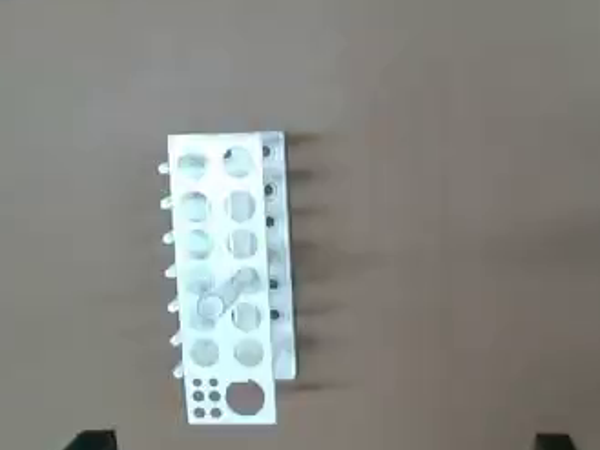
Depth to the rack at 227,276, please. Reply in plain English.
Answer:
It's about 0.542m away.
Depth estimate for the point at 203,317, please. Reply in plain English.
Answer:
The point at 203,317 sits about 0.555m away.
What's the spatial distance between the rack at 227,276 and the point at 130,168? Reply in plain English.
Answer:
Approximately 0.160m.
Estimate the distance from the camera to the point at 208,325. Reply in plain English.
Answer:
That's 0.555m.
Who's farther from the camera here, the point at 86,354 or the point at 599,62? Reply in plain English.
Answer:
Farther: the point at 86,354
